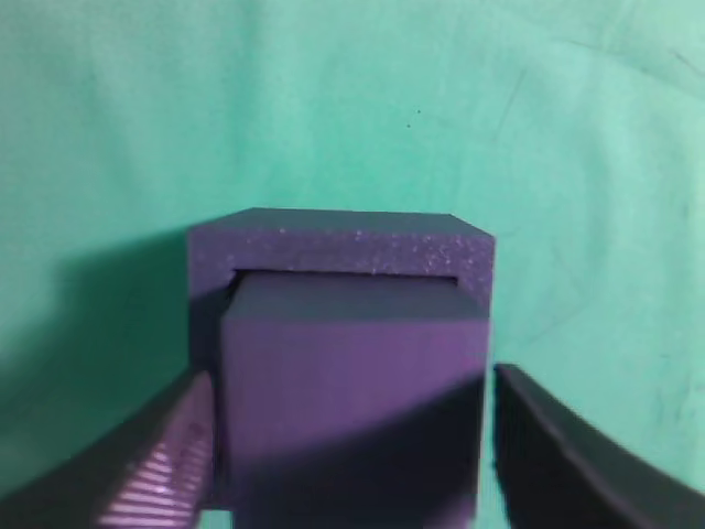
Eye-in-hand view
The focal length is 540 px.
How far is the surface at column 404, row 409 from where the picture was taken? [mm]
106 millimeters

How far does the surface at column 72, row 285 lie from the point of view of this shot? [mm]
224 millimeters

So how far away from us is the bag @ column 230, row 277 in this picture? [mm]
not in the image

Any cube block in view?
yes

